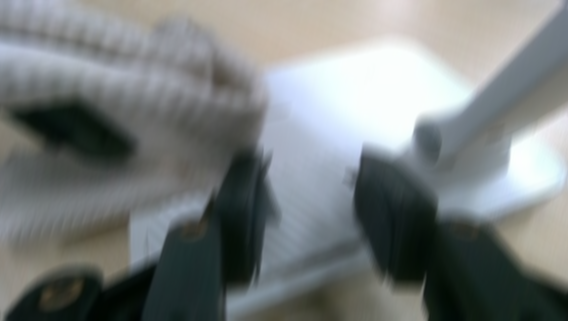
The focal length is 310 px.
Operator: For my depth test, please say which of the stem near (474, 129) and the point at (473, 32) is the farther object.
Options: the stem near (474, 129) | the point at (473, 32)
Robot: the point at (473, 32)
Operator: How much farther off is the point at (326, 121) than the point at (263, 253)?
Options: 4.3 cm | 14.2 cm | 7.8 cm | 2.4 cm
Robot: 4.3 cm
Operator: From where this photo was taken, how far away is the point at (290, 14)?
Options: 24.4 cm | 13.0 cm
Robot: 24.4 cm
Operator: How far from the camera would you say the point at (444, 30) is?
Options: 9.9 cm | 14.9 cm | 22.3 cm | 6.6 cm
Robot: 22.3 cm
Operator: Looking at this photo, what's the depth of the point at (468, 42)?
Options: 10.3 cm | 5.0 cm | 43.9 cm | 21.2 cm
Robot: 21.2 cm
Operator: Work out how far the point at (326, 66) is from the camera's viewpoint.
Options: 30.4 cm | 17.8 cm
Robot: 17.8 cm
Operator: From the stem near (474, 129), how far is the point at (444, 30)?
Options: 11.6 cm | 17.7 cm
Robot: 17.7 cm
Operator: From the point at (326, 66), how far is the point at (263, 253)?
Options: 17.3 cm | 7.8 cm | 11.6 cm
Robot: 11.6 cm
